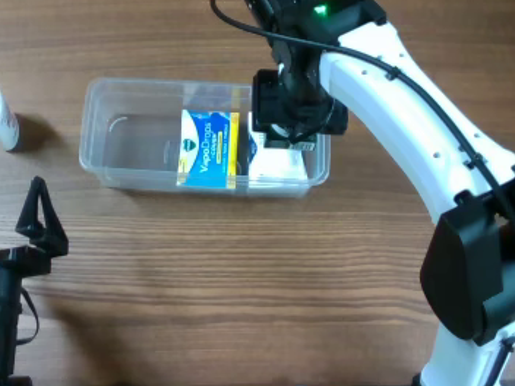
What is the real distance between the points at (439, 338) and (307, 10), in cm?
31.9
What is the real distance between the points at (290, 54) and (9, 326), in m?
0.387
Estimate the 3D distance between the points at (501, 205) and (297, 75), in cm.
21.5
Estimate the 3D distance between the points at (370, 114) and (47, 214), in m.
0.370
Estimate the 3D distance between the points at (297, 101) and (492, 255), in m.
0.289
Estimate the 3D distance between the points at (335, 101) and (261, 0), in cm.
15.1
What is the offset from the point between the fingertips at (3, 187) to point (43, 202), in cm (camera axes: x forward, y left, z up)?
-2.2, -5.0, -1.5
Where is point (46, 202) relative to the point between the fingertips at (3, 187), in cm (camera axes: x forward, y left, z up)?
-2.4, -5.3, -1.5
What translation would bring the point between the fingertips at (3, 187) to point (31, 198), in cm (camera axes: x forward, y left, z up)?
-4.8, -4.4, -1.0
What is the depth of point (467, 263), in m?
0.452
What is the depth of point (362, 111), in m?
0.558
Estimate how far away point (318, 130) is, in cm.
75.6
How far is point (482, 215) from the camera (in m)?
0.448
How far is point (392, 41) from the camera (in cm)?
54.6
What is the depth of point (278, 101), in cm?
74.2
